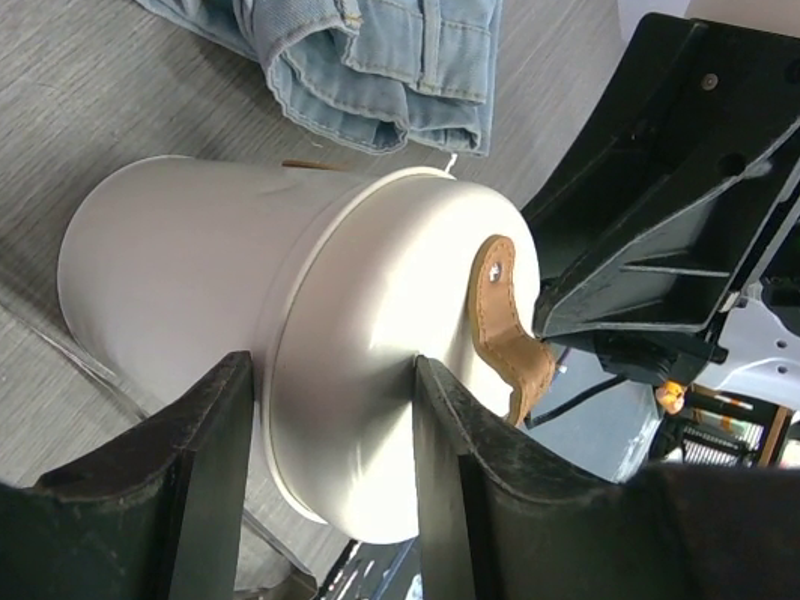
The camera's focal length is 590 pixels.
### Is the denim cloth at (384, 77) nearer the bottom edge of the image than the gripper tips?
no

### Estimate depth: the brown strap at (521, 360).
about 5.8 inches

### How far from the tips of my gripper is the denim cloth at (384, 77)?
about 8.1 inches

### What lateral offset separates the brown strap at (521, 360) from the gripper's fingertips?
1.9 inches right

